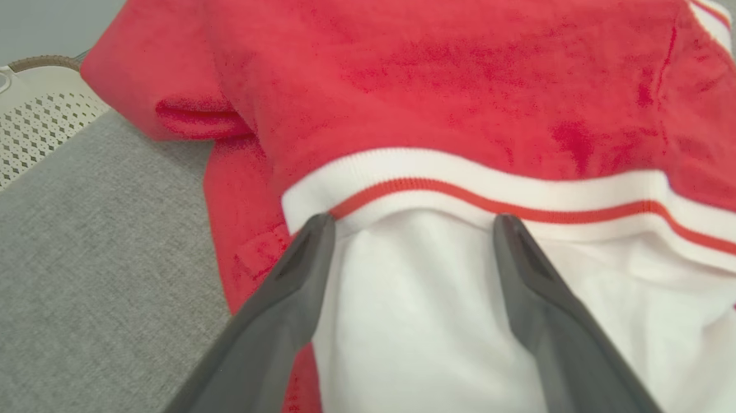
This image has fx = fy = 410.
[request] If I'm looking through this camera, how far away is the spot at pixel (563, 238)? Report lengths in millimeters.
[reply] 95
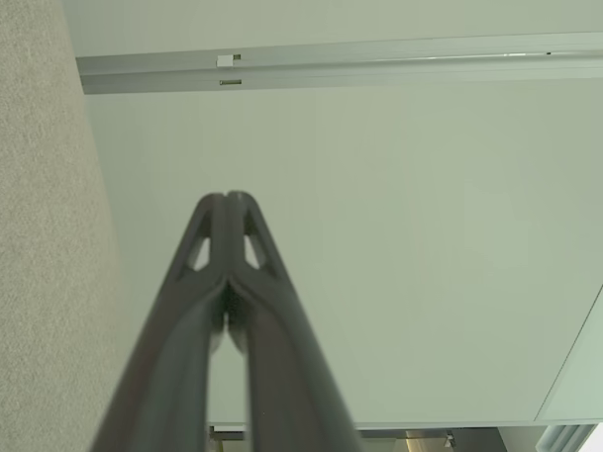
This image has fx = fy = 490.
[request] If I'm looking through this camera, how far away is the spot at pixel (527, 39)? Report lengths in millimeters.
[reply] 737
